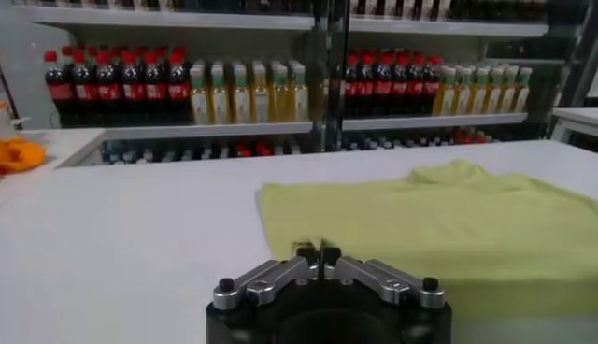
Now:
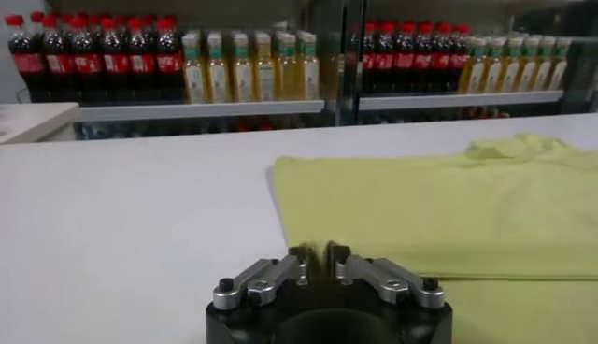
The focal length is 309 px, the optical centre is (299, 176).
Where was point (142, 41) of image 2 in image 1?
[155, 72]
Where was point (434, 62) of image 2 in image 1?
[409, 89]
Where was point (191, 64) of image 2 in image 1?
[196, 92]
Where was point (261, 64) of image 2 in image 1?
[257, 91]
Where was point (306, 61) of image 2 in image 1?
[296, 88]
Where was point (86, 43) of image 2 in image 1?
[108, 74]
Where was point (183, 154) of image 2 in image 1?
[194, 178]
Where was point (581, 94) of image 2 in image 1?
[542, 117]
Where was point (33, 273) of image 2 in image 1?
[107, 258]
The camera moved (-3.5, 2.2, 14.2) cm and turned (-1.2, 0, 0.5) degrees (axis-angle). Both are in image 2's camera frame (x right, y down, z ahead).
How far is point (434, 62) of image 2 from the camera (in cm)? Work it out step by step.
Match in image 1: (409, 89)
Lens distortion: small
With the camera's turn undone = (409, 89) rotated by (1.2, 0, -0.5) degrees = (409, 81)
Disparity in x = 409 - 434 = -25 px
Pixels from centre = 409 - 299 = 110 px
Depth = (focal length · move right - pixels from centre · move ahead) / disparity = (309 · (-3.5) - 110 · 14.2) / (-25) = (-1081.5 - 1562) / (-25) = -2643.5 / (-25) = 105.7 cm
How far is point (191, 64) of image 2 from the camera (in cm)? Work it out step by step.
Match in image 1: (196, 92)
Lens distortion: small
With the camera's turn undone = (196, 92) rotated by (1.2, 0, -0.5) degrees = (195, 86)
Disparity in y = 86 - 64 = 22 px
Pixels from centre = 86 - 176 = -90 px
Depth = (focal length · move down - pixels from centre · move ahead) / disparity = (309 · 2.2 - (-90) · 14.2) / 22 = (679.8 - (-1278)) / 22 = 1957.8 / 22 = 89.0 cm
